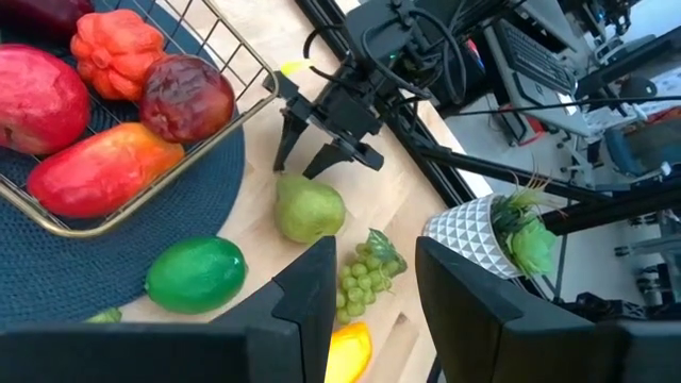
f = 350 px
**Question:** Is it accurate to tell a viewer of this photo that the lime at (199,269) sits on the left side of the red apple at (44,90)?
**Answer:** no

**Question:** In 'the red apple is ___ the camera than the green pear', which phrase, closer to or farther from, would make the sentence right?
**Answer:** closer to

**Question:** Would turning the camera right reduce the error in centring the lime?
**Answer:** no

**Question:** Considering only the green pear and the red apple, is the green pear in the background or the foreground?
**Answer:** the background

**Question:** Turned upside down by a half turn, would the image show the red apple in its right half?
**Answer:** yes

**Question:** Ranked by vertical place in the image, with rank 1 nearest the top edge, which of the red apple or the green pear has the higher-numbered rank?
**Answer:** the green pear

